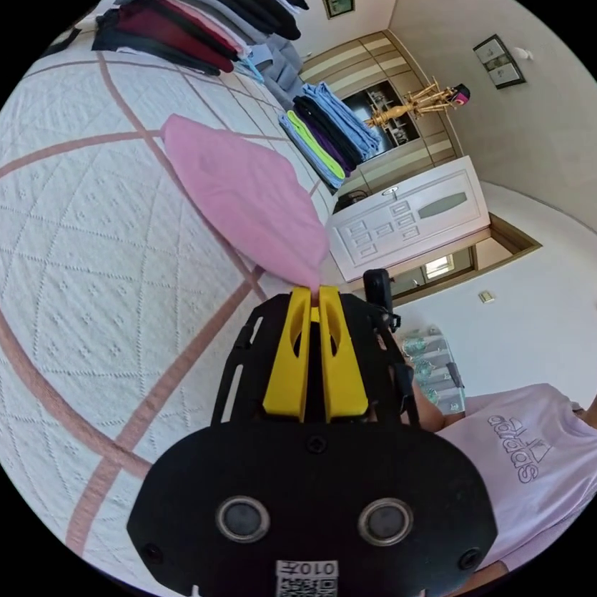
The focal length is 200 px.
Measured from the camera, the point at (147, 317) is 0.12 meters away.
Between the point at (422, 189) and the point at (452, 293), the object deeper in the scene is the point at (422, 189).
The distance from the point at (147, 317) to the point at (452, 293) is 2.01 meters.
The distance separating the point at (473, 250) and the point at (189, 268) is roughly 3.91 meters.
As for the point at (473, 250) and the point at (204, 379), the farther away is the point at (473, 250).
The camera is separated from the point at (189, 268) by 0.16 meters.
